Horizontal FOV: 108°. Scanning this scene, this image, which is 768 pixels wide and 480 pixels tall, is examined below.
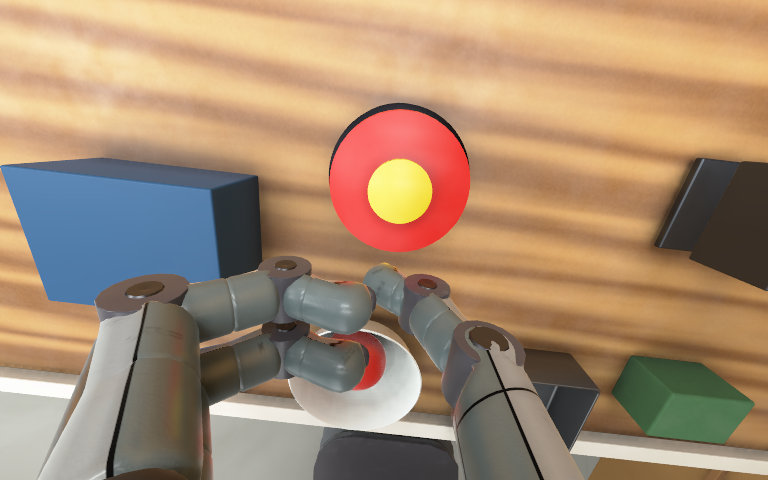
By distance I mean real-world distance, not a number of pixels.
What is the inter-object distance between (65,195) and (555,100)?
0.413 m

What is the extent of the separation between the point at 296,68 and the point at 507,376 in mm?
283

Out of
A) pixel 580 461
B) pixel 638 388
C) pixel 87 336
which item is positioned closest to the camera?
pixel 638 388

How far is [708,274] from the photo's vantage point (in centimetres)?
30.7

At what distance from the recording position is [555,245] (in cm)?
30.1

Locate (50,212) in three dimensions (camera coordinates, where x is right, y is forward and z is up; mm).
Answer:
(-264, 221, 22)

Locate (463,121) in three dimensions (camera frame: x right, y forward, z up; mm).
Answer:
(74, 261, 111)

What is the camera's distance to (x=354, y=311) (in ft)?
0.256

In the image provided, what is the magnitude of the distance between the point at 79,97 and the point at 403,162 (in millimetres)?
329

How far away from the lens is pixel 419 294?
0.102 meters

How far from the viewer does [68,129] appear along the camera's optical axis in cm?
27.6

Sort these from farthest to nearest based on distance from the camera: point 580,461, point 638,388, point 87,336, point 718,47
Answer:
point 580,461
point 87,336
point 638,388
point 718,47

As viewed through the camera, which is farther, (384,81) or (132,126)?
(132,126)

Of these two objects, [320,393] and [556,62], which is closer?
[556,62]

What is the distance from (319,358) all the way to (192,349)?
38 mm

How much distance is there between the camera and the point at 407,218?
177 millimetres

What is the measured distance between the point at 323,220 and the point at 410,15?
200 mm

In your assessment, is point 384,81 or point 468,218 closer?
point 384,81

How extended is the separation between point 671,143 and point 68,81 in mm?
567

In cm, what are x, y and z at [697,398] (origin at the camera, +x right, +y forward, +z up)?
(33.0, 29.4, -16.7)

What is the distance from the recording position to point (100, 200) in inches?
8.51

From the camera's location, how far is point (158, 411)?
4.1 cm

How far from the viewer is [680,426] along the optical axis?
30.8cm
